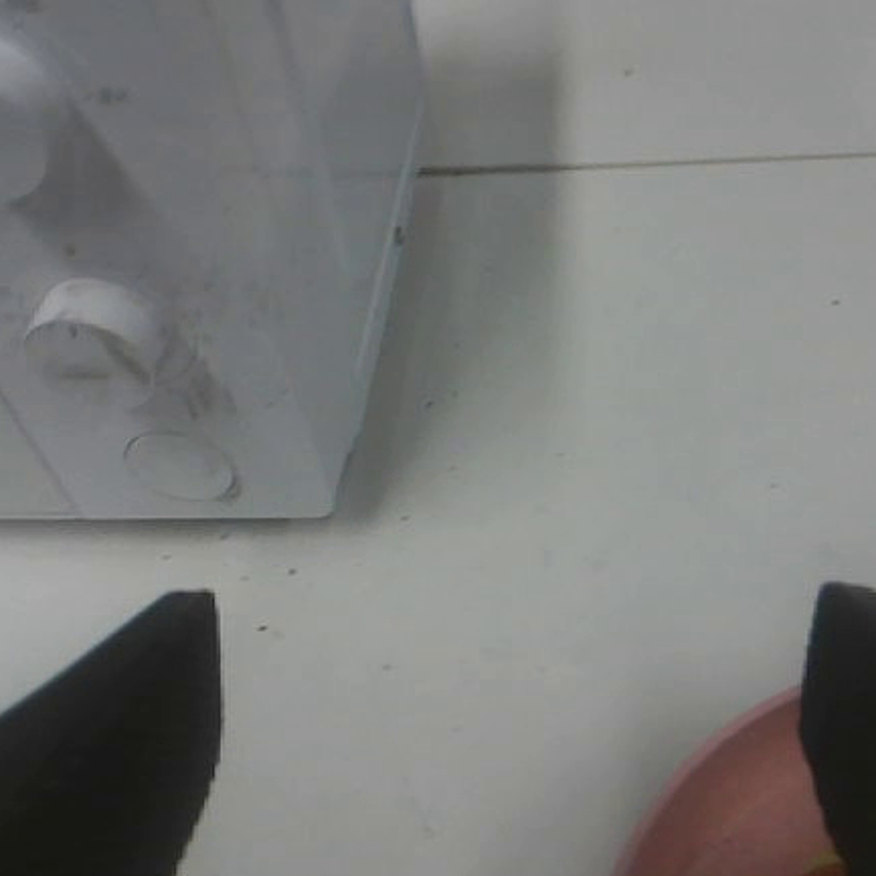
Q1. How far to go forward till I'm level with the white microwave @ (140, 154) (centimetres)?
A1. The white microwave @ (140, 154): 15.7 centimetres.

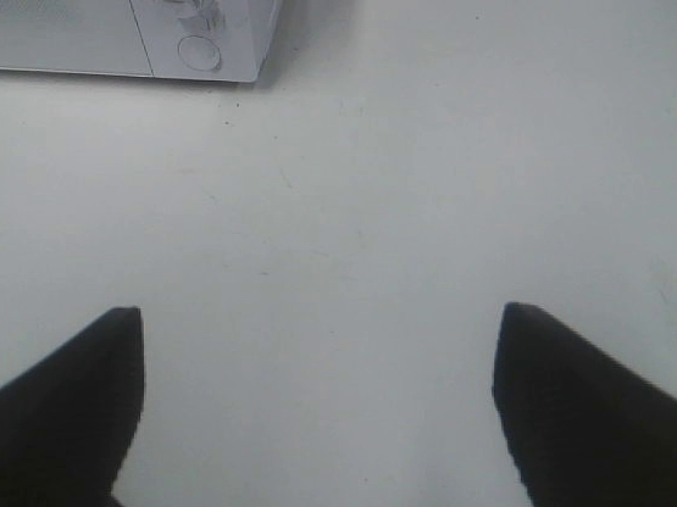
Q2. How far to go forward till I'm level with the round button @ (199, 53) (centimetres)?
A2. The round button @ (199, 53): 41.7 centimetres.

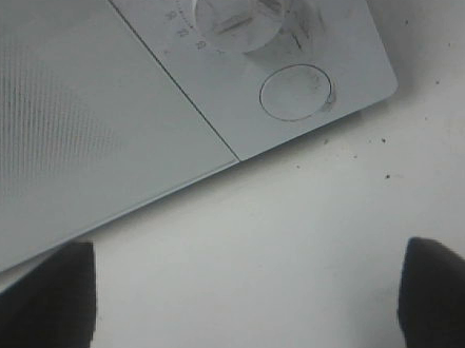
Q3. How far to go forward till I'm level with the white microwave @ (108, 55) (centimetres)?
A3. The white microwave @ (108, 55): 13.2 centimetres.

